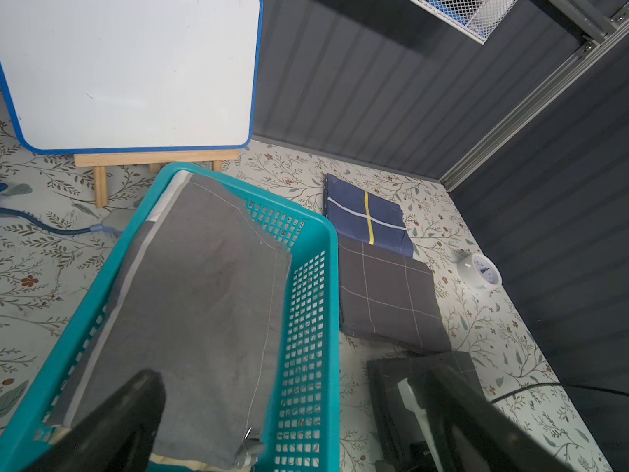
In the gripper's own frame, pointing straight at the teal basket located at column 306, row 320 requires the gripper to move down.
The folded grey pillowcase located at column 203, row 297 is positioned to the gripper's left.
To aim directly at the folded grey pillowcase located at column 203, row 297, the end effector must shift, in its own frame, down.
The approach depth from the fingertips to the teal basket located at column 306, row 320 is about 221 mm.
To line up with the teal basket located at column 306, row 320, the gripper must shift right.
